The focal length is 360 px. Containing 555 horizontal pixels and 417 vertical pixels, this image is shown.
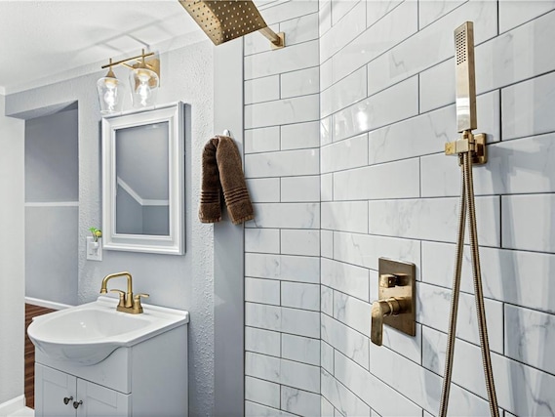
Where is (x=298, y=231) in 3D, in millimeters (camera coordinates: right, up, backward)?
(84, -90, -1359)

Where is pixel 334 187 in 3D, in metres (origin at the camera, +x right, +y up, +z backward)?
(0.20, 0.07, -1.22)

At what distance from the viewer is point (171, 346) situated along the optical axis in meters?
1.62

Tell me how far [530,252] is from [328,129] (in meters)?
0.79

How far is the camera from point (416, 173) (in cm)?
84

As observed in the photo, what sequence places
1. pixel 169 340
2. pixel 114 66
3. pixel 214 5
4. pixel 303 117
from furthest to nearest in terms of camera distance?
pixel 114 66, pixel 169 340, pixel 303 117, pixel 214 5

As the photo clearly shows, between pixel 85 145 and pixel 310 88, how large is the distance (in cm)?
147

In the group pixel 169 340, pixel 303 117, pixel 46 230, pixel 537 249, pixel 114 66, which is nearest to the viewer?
pixel 537 249

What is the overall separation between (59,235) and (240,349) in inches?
109

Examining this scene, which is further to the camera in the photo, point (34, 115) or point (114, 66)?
point (34, 115)

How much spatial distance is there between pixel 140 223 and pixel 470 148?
1.65 m

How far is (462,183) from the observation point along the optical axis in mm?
629

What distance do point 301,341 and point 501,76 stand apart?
3.50 ft

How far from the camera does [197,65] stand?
5.65ft

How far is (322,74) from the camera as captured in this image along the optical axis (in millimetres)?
1292

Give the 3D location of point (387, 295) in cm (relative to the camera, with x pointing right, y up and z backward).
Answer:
(29, -23, -91)

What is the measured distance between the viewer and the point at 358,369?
3.49 ft

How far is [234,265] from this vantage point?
1498 mm

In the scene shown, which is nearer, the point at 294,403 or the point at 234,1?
the point at 234,1

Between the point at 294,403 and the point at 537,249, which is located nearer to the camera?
the point at 537,249

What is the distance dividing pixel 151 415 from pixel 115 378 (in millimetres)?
233

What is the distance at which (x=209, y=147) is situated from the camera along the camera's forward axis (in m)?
1.48

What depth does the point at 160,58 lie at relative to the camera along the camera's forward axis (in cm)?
184
